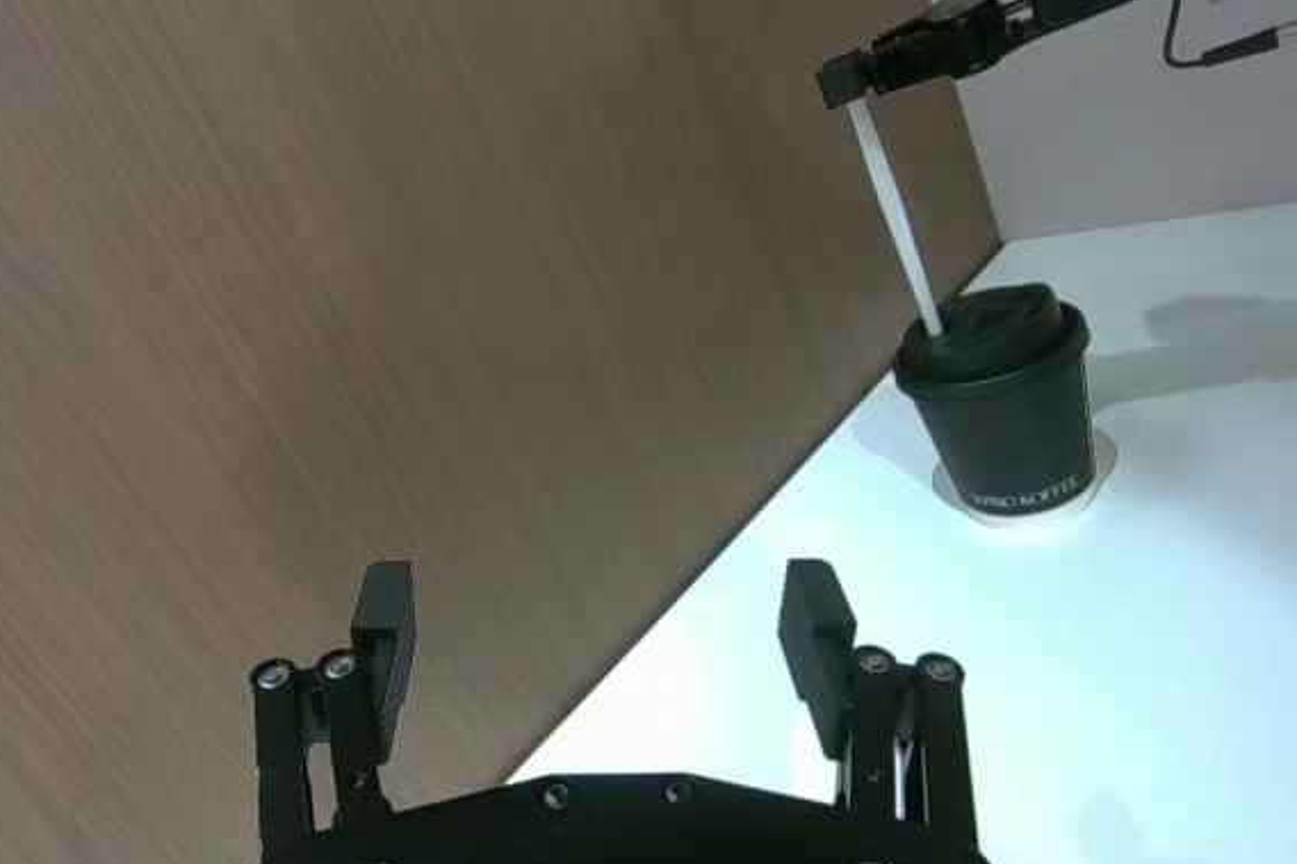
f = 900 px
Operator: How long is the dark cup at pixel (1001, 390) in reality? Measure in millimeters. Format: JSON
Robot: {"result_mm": 113}
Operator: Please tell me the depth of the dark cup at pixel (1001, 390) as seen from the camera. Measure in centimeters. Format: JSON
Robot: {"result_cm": 40.6}
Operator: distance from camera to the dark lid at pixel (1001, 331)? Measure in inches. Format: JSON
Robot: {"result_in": 16.0}
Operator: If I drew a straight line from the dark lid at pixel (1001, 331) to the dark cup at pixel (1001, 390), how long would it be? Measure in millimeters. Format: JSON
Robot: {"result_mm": 27}
